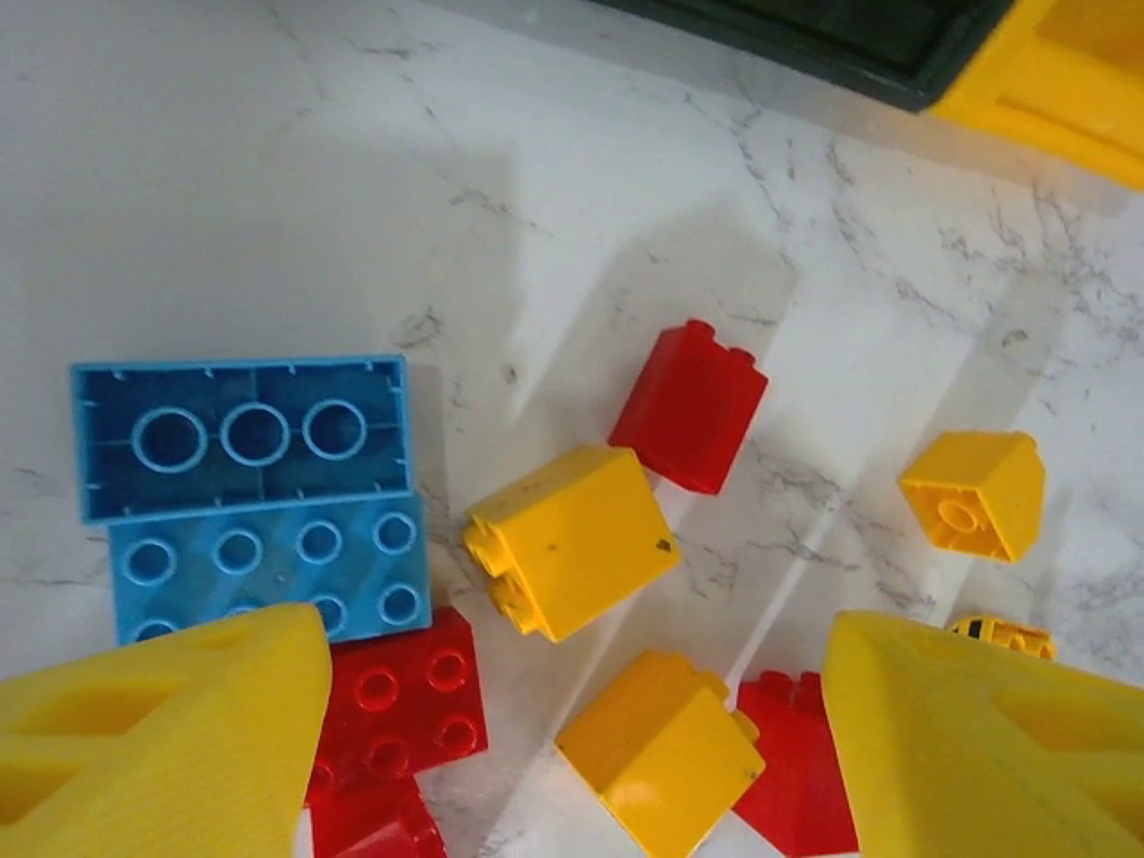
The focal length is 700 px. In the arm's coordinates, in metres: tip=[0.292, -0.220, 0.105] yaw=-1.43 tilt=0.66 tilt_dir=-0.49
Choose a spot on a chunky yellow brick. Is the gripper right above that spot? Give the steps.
Chunky yellow brick: at (569, 542)
Where the gripper would land: (427, 541)
Gap right in the picture ≈ 0.027 m
Gap up in the picture ≈ 0.003 m
Picture right, in the arm's axes = (cos(yaw), sin(yaw)) = (cos(-1.43), sin(-1.43)) = (0.140, -0.990)
Picture up, in the arm's axes = (-sin(yaw), cos(yaw)) = (0.990, 0.140)
Move = gap right * picture right + gap up * picture up = 0.027 * (0.140, -0.990) + 0.003 * (0.990, 0.140) = (0.007, -0.026) m
Target = tip + move = (0.292, -0.220) + (0.007, -0.026) = (0.299, -0.246) m
Distance to move = sqrt(0.007^2 + (-0.026)^2) = 0.027 m
Lined up (within 0.02 m)? 0.027 >= 0.02, so no
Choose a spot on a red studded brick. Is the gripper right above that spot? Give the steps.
Red studded brick: at (403, 690)
Where the gripper would land: (427, 541)
Gap right in the picture ≈ -0.009 m
Gap up in the picture ≈ -0.030 m
Picture right, in the arm's axes = (cos(yaw), sin(yaw)) = (cos(-1.43), sin(-1.43)) = (0.140, -0.990)
Picture up, in the arm's axes = (-sin(yaw), cos(yaw)) = (0.990, 0.140)
Move = gap right * picture right + gap up * picture up = -0.009 * (0.140, -0.990) + (-0.030) * (0.990, 0.140) = (-0.031, 0.005) m
Target = tip + move = (0.292, -0.220) + (-0.031, 0.005) = (0.261, -0.215) m
Distance to move = sqrt((-0.031)^2 + 0.005^2) = 0.031 m
Lined up (within 0.02 m)? 0.031 >= 0.02, so no
